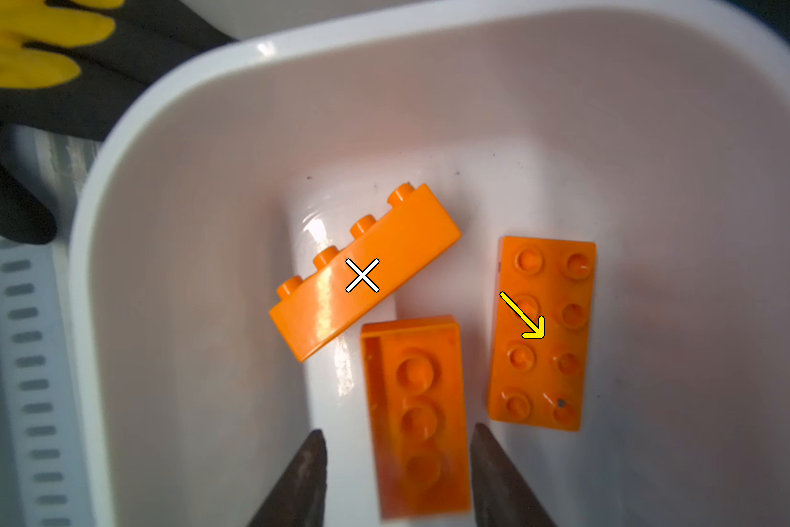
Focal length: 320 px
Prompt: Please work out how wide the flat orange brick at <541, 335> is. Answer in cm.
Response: 3.2

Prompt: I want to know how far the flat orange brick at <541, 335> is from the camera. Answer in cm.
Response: 11.4

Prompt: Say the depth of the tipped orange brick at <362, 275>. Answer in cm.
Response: 9.9

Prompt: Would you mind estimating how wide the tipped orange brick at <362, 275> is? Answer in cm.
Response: 1.9

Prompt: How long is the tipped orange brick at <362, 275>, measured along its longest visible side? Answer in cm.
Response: 6.3

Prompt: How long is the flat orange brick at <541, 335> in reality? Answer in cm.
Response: 6.3

